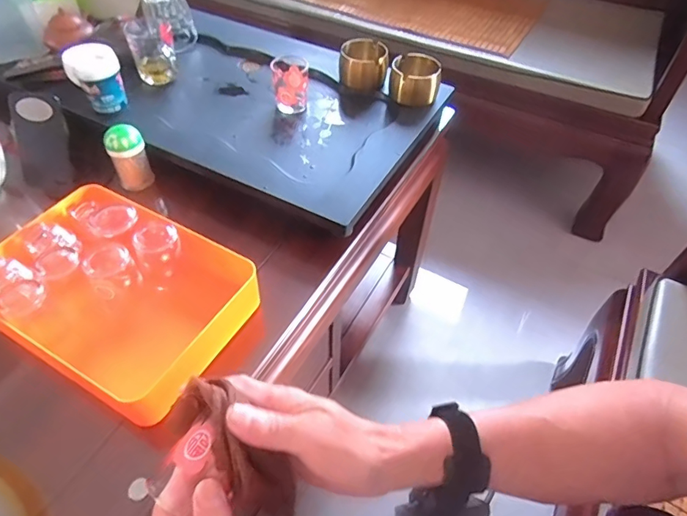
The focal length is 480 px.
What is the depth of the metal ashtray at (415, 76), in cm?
75.4
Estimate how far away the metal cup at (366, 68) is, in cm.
78.9
